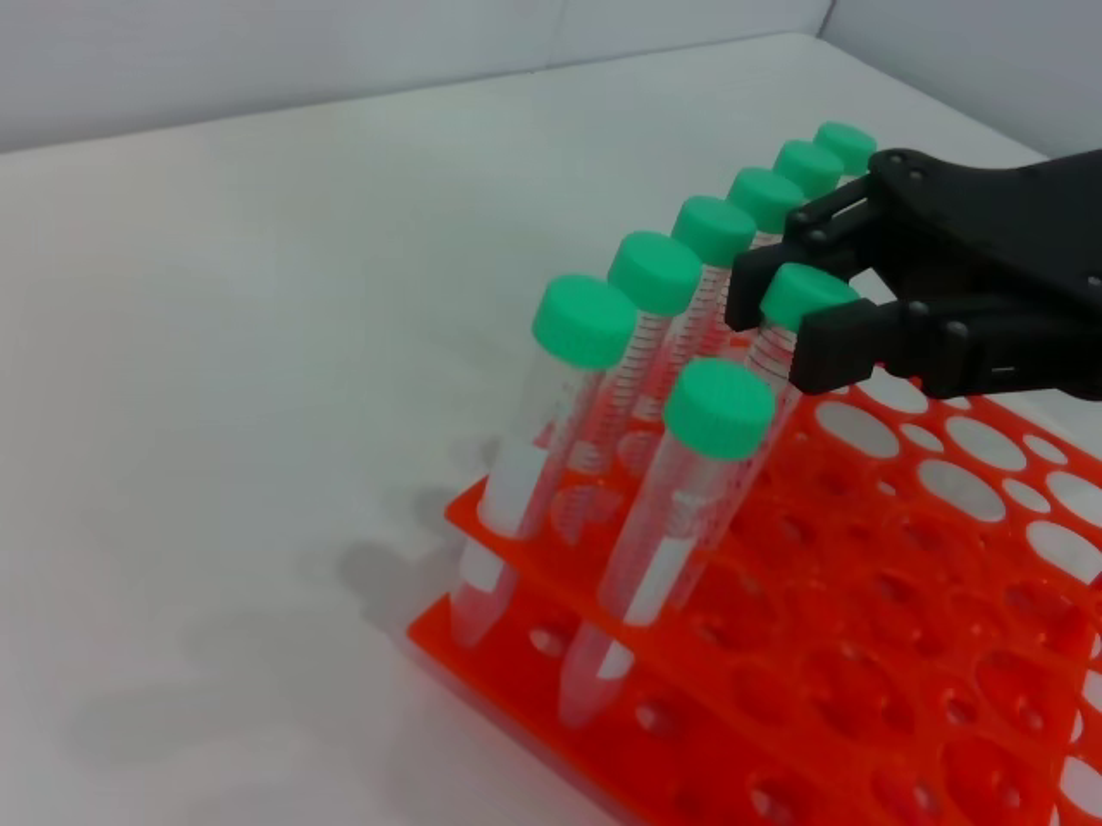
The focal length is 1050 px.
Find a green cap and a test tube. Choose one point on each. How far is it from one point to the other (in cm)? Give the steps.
Green cap: at (720, 408), depth ≈ 20.1 cm
Test tube: at (582, 322), depth ≈ 20.9 cm
Difference in the image plane ≈ 3.1 cm
Depth difference = 20.9 - 20.1 = 0.8 cm
Total distance = √(difference in the image plane² + depth difference²) = √(3.1² + 0.8²) = 3.2 cm
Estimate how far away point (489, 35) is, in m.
0.591
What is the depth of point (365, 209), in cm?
44.8
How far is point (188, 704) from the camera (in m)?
0.247
